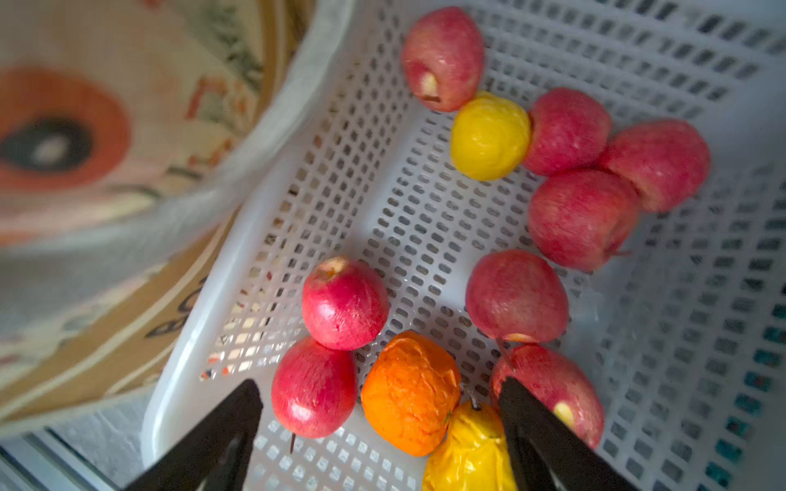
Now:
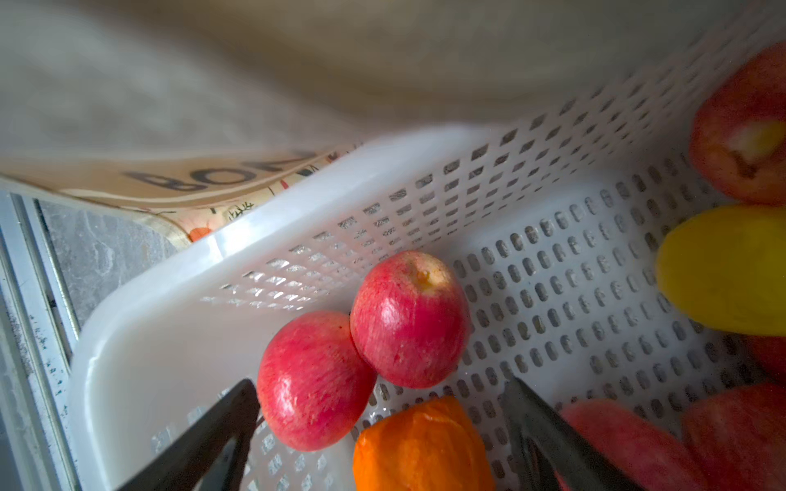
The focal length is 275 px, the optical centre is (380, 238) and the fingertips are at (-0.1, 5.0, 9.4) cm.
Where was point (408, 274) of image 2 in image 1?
[319, 277]
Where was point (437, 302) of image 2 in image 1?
[338, 278]
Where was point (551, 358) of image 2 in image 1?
[453, 262]
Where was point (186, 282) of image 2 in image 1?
[182, 371]
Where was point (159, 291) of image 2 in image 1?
[171, 388]
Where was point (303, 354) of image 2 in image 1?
[289, 371]
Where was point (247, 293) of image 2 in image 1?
[231, 357]
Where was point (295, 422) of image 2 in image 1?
[306, 413]
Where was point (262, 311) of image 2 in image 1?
[256, 371]
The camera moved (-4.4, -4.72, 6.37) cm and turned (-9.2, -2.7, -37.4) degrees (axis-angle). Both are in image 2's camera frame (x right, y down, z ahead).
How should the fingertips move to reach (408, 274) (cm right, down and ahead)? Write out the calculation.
Match in image 1: (319, 277)
Lens distortion: small
Corrected for the turn = (319, 277) rotated by (9.2, 2.7, 37.4) degrees = (334, 195)
Disparity in y = 195 - 274 = -79 px
Pixels from centre = 195 - 238 = -43 px
Depth = (focal length * move down - pixels from centre * move ahead) / disparity = (275 * (-4.72) - (-43) * 6.37) / (-79) = (-1298 - (-273.91)) / (-79) = -1024.09 / (-79) = 13.0 cm
Right of the camera = (x - centre x) * depth / focal length = (408 - 380) * 13.0 / 275 = 1.3 cm
Down from the camera = (y - centre y) * depth / focal length = (274 - 238) * 13.0 / 275 = 1.7 cm
Offset = (right, down, depth) - fingertips = (1.3, 1.7, 13.0) - (-0.1, 5.0, 9.4) = (1.4, -3.3, 3.6) cm
Would the fingertips close on that exact spot? no
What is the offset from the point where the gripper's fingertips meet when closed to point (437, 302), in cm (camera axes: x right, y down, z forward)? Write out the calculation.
Match in image 1: (338, 278)
Lens distortion: small
Corrected for the turn = (338, 278) rotated by (9.2, 2.7, 37.4) degrees = (349, 207)
Disparity in y = 207 - 302 = -95 px
Pixels from centre = 207 - 238 = -31 px
Depth = (focal length * move down - pixels from centre * move ahead) / disparity = (275 * (-4.72) - (-31) * 6.37) / (-95) = (-1298 - (-197.47)) / (-95) = -1100.53 / (-95) = 11.6 cm
Right of the camera ~ 2.4 cm
Down from the camera ~ 2.5 cm
Offset = (right, down, depth) - fingertips = (2.4, 2.5, 11.6) - (-0.1, 5.0, 9.4) = (2.5, -2.5, 2.2) cm
Would the fingertips close on that exact spot? no
